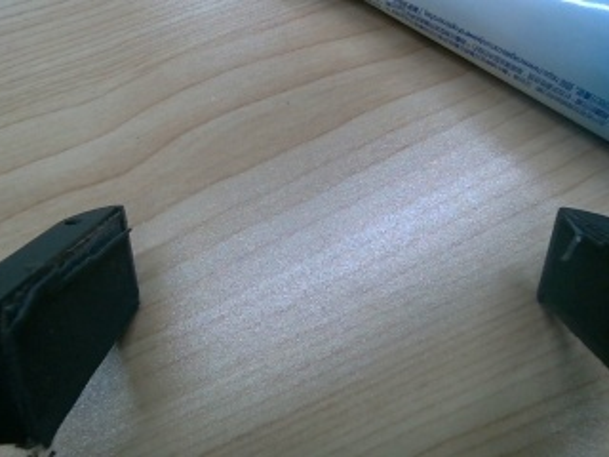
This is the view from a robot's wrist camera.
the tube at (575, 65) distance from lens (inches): 3.9
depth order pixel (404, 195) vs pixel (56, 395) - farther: pixel (404, 195)
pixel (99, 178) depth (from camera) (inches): 4.4
